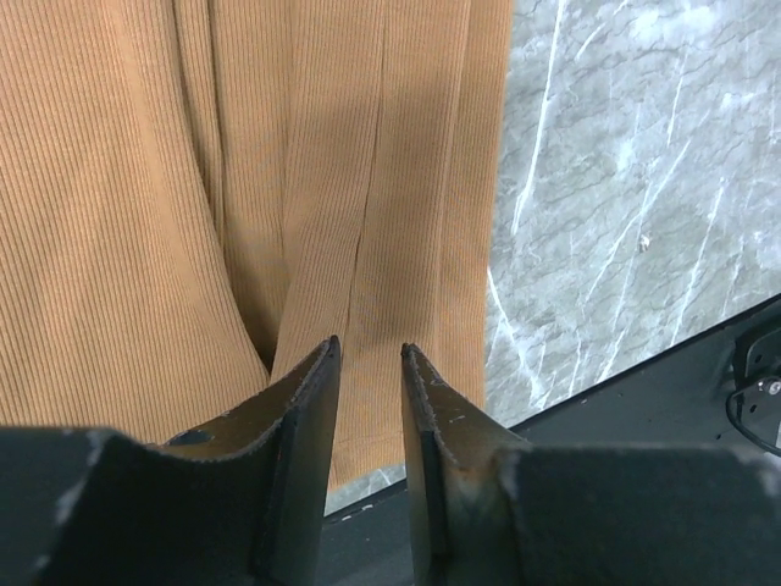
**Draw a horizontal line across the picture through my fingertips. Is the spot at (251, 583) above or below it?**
Below

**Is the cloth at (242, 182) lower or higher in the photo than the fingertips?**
Higher

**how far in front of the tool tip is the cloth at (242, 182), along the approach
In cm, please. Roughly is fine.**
6 cm

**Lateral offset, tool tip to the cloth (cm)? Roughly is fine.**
Left 5 cm

